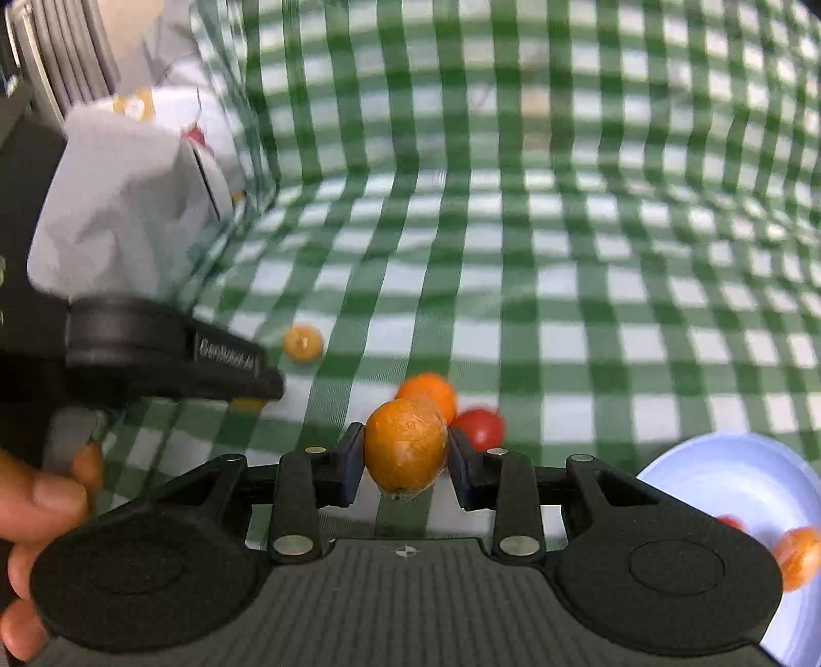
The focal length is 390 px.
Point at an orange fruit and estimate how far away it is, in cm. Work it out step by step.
Pixel: (406, 434)
Endpoints: (401, 494), (408, 399)
Span in the image = √((408 − 401)² + (494 − 399)²) = 95 px
Physical span ≈ 3.4 cm
Depth = focal length × physical span / span in the image = 390 × 3.4 / 95 = 14.0 cm
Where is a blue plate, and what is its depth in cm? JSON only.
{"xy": [722, 469], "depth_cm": 15.7}
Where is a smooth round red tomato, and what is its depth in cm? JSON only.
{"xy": [483, 427], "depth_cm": 19.9}
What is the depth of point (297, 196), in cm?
43.5
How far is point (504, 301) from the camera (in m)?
0.276
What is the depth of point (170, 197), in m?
0.312
